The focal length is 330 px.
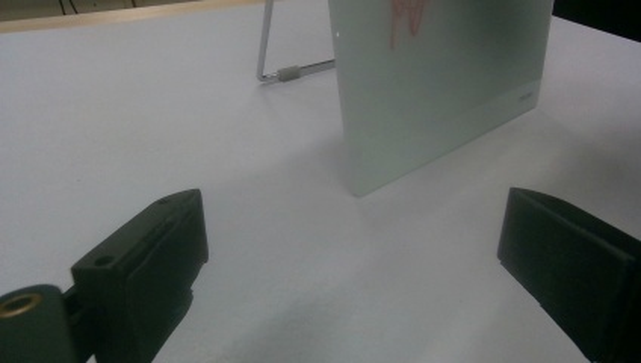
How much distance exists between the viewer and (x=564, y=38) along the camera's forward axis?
1.440ft

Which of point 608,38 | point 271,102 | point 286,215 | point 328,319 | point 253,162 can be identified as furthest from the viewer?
point 608,38

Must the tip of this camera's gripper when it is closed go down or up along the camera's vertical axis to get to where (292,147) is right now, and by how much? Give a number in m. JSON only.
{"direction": "up", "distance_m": 0.031}

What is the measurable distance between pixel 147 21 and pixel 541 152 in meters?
0.40

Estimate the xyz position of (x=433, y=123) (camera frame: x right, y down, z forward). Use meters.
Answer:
(0.073, -0.038, 0.214)

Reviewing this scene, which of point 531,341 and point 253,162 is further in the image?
point 253,162

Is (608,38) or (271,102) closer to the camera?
(271,102)

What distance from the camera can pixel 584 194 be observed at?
215 mm

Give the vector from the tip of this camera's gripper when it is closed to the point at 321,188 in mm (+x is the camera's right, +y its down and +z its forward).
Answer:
(-9, -4, 87)

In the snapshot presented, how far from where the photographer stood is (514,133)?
259 millimetres

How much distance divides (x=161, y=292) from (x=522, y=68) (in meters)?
0.29

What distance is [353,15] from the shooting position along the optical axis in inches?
6.05

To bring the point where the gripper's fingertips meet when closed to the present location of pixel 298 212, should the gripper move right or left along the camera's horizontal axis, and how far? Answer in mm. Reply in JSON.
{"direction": "left", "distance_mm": 22}

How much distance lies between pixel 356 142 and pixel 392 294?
0.261 ft

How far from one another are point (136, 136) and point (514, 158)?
26.5 cm

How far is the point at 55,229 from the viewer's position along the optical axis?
0.16 m

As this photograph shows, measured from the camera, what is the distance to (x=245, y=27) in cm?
36.9

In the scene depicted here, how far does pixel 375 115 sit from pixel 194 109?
0.14 meters

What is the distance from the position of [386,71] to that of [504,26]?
0.12 m

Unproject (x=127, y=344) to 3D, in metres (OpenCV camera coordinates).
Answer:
(-0.035, 0.030, 0.060)

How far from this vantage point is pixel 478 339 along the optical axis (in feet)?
0.46

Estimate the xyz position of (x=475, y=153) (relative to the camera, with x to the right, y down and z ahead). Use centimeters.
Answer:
(11.2, -2.0, 23.7)

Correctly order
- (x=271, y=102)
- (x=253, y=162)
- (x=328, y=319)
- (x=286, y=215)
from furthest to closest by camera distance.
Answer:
(x=271, y=102) > (x=253, y=162) > (x=286, y=215) > (x=328, y=319)

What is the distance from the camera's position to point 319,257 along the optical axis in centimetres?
16.4

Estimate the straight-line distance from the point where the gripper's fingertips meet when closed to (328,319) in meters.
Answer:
0.06

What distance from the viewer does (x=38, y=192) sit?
0.587 ft

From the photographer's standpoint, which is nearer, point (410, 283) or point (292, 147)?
point (410, 283)
